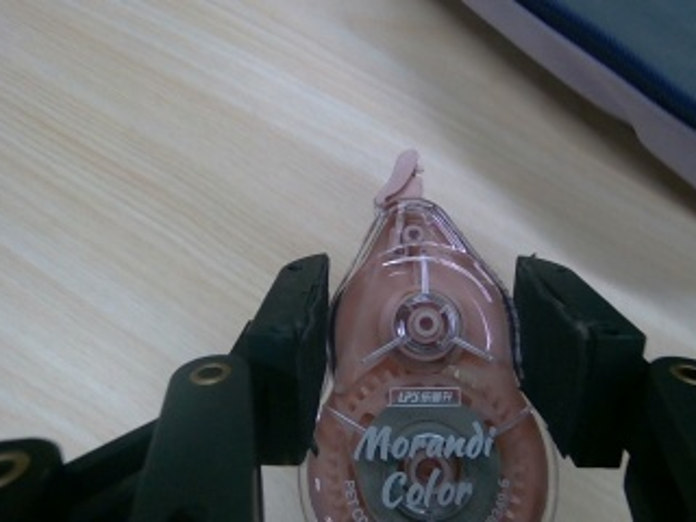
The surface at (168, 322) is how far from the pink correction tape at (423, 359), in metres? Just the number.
0.094

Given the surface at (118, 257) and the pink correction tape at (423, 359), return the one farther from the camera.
surface at (118, 257)

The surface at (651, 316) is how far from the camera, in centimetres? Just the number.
13.5

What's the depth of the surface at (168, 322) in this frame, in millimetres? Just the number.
147

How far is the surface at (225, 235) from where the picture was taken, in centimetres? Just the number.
15.4

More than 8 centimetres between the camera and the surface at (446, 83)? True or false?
true

